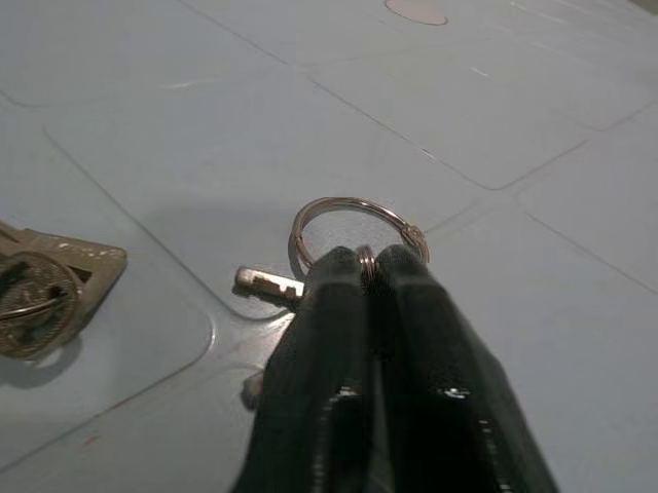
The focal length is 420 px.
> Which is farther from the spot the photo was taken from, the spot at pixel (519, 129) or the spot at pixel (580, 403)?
The spot at pixel (519, 129) sits farther back.
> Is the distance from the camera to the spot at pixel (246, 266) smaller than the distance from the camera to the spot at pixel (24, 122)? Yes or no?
Yes
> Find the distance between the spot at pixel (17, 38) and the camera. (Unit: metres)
The depth is 0.165 m.
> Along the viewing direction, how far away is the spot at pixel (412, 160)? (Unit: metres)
The depth is 0.163 m.
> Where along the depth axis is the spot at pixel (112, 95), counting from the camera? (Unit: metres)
Close to 0.152 m.
